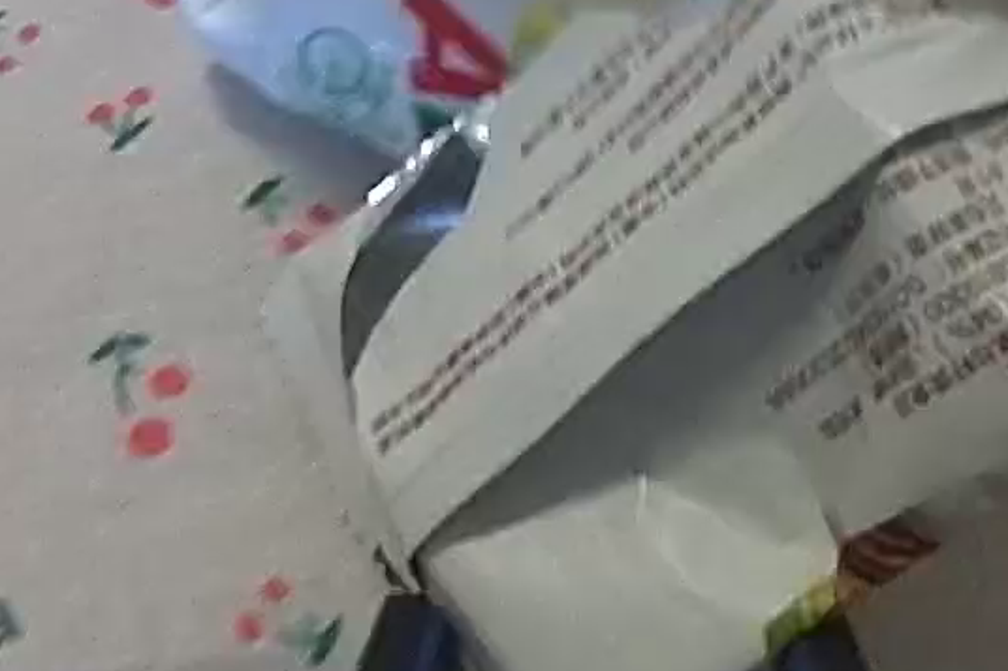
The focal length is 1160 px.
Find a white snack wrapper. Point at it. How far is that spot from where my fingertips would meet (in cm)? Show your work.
Where the fingertips would meet: pixel (609, 647), depth ≈ 13.1 cm
White snack wrapper: pixel (828, 252), depth ≈ 10.1 cm
Forward = object depth - fingertip depth = 10.1 - 13.1 = -3.0 cm
Right of the fingertips ≈ 1.9 cm
Down from the fingertips ≈ -4.3 cm
Straight-line distance = √(forward² + right² + down²) = √((-3.0)² + 1.9² + (-4.3)²) = 5.6 cm
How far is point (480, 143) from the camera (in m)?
0.122
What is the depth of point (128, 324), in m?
0.146
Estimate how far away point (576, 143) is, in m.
0.113
